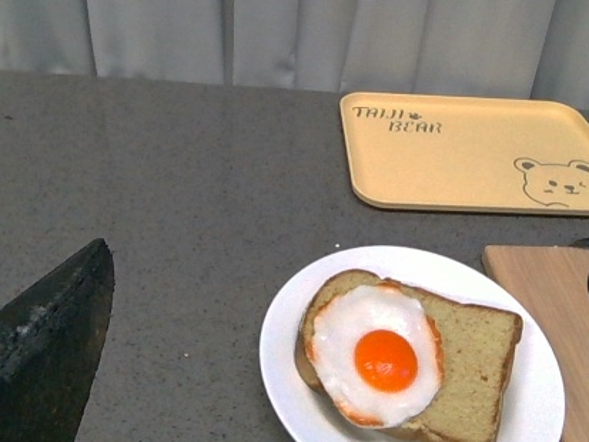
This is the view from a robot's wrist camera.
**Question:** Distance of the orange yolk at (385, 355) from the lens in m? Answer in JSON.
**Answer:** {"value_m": 0.346}

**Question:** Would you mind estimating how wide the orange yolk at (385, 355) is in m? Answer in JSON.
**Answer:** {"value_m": 0.039}

